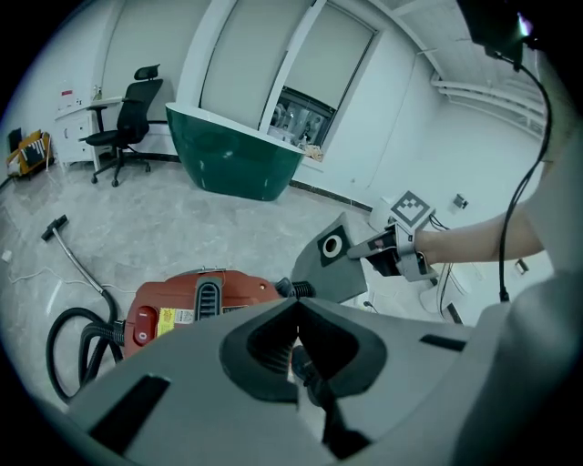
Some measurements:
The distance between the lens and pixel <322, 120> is 147.8cm.
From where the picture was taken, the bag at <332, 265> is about 31.8cm away.
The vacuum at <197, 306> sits 13.4cm from the camera.
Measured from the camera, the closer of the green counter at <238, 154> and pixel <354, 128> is the green counter at <238, 154>.
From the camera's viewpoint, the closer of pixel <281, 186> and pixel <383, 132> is pixel <281, 186>.
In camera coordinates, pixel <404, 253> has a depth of 19.5cm.
